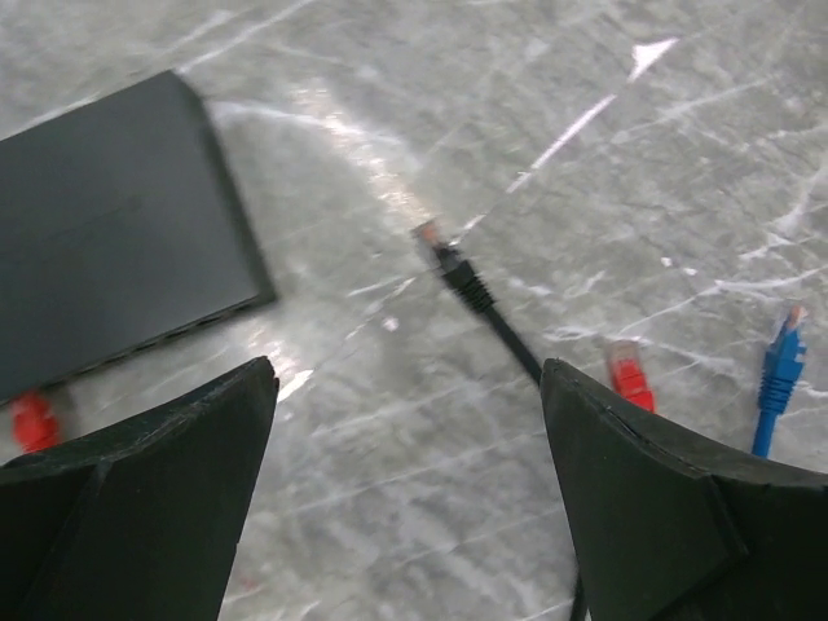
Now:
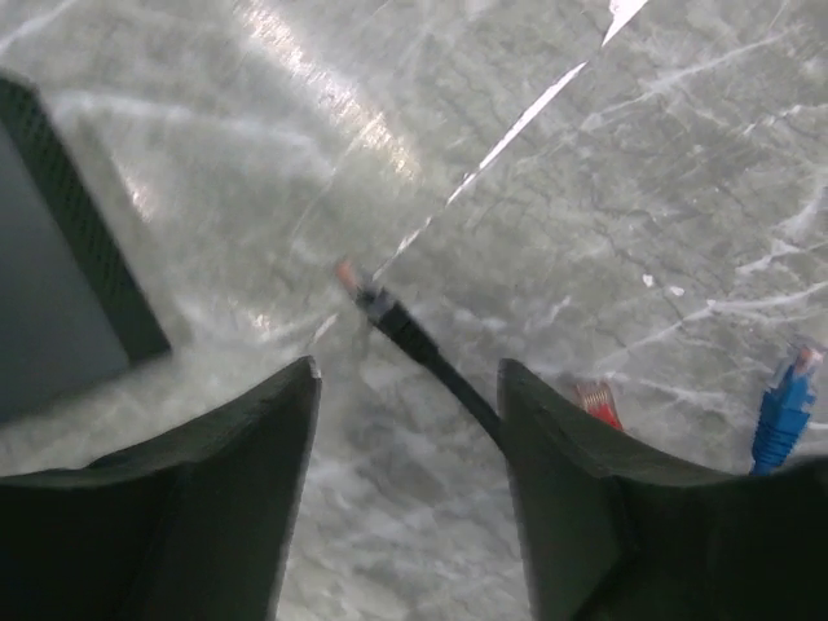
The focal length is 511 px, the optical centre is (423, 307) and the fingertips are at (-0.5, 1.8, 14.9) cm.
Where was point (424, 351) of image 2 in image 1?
[485, 303]
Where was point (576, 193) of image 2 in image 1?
[607, 190]
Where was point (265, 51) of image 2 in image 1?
[375, 78]
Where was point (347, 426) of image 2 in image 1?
[414, 370]
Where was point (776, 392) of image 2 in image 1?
[774, 347]
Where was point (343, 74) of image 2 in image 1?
[431, 96]
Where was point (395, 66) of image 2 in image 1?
[470, 92]
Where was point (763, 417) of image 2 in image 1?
[766, 372]
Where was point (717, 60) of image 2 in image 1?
[717, 95]
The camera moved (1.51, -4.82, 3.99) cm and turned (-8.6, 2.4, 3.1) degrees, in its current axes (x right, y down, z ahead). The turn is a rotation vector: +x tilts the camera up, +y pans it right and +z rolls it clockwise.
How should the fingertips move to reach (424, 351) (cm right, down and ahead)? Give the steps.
Match in image 1: (485, 303)
Lens distortion: small
Corrected for the turn = (485, 303) rotated by (8.6, -2.4, -3.1) degrees = (462, 223)
Disparity in y = 223 − 351 = -128 px
Pixels from centre = 223 − 307 = -84 px
Depth = (focal length × move down − pixels from centre × move ahead) / disparity = (511 × (-4.82) − (-84) × 3.99) / (-128) = (-2463.02 − (-335.16)) / (-128) = -2127.86 / (-128) = 16.6 cm
Right of the camera = (x − centre x) × depth / focal length = (424 − 423) × 16.6 / 511 = 0.0 cm
Down from the camera = (y − centre y) × depth / focal length = (351 − 307) × 16.6 / 511 = 1.4 cm
From the fingertips = (right, down, depth) − fingertips = (0.0, 1.4, 16.6) − (-0.5, 1.8, 14.9) = (0.5, -0.4, 1.7) cm
Would closing now pinch that exact spot? maybe
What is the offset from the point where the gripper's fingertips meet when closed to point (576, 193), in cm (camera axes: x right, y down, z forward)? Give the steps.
Match in image 1: (607, 190)
Lens distortion: small
Corrected for the turn = (607, 190) rotated by (8.6, -2.4, -3.1) degrees = (583, 98)
Disparity in y = 98 − 193 = -95 px
Pixels from centre = 98 − 307 = -209 px
Depth = (focal length × move down − pixels from centre × move ahead) / disparity = (511 × (-4.82) − (-209) × 3.99) / (-95) = (-2463.02 − (-833.91)) / (-95) = -1629.11 / (-95) = 17.1 cm
Right of the camera = (x − centre x) × depth / focal length = (576 − 423) × 17.1 / 511 = 5.1 cm
Down from the camera = (y − centre y) × depth / focal length = (193 − 307) × 17.1 / 511 = -3.8 cm
From the fingertips = (right, down, depth) − fingertips = (5.1, -3.8, 17.1) − (-0.5, 1.8, 14.9) = (5.6, -5.6, 2.2) cm
Would closing now pinch that exact spot? no
